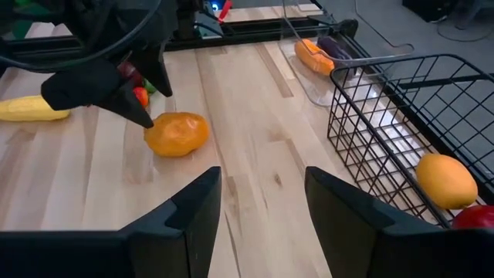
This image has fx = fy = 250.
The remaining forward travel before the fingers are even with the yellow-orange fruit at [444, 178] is 18.0 cm.
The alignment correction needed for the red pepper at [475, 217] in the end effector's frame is 25.1 cm to the right and 12.8 cm down.
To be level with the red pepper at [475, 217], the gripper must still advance 13.5 cm.
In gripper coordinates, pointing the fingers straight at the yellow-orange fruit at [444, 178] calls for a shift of 24.4 cm to the right and 10.4 cm down.
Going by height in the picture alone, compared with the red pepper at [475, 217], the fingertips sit higher.
